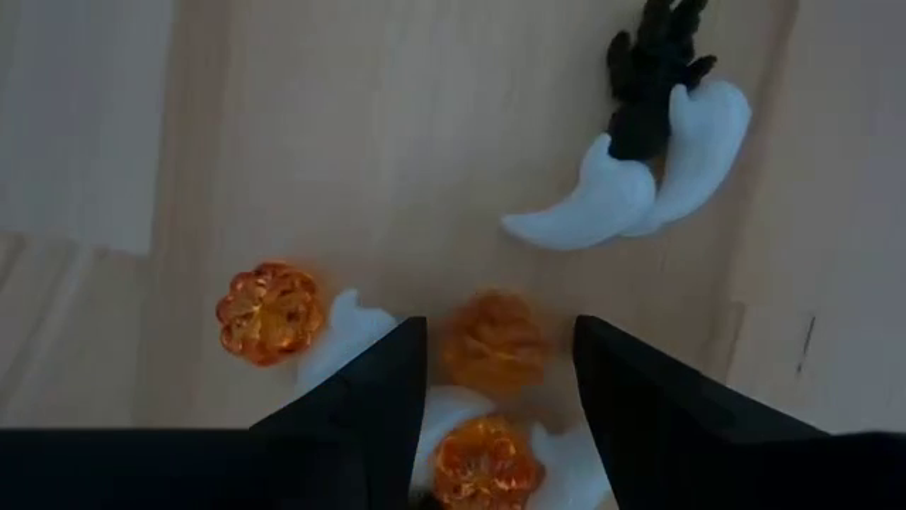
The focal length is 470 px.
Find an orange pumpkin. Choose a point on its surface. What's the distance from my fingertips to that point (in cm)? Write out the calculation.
Where the fingertips would meet: at (499, 335), depth ≈ 10.9 cm
Orange pumpkin: at (491, 340), depth ≈ 10.5 cm
Ahead = object depth − fingertip depth = 10.5 − 10.9 = -0.4 cm
Right of the fingertips ≈ -0.2 cm
Down from the fingertips ≈ 0.1 cm
Straight-line distance = √(ahead² + right² + down²) = √((-0.4)² + (-0.2)² + 0.1²) = 0.5 cm
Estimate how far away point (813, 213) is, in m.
0.105
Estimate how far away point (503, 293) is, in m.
0.108
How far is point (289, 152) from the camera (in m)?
0.107
